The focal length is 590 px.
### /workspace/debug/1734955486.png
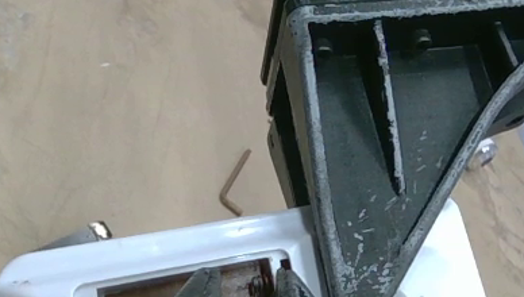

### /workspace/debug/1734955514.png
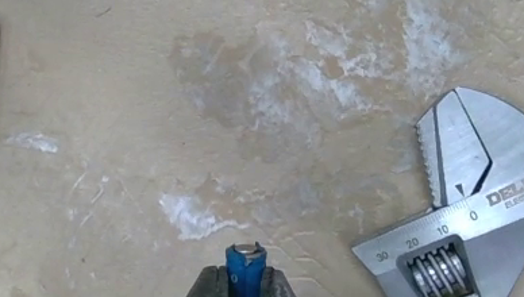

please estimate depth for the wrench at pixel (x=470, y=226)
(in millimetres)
About 178 millimeters
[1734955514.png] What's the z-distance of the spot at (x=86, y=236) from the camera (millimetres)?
About 222 millimeters
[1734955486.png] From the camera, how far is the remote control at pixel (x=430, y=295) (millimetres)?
About 154 millimeters
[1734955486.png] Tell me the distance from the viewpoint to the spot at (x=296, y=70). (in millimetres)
About 158 millimeters
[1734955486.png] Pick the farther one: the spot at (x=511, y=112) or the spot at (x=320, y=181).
The spot at (x=511, y=112)
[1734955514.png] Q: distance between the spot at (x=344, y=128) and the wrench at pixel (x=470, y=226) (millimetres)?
About 53 millimeters
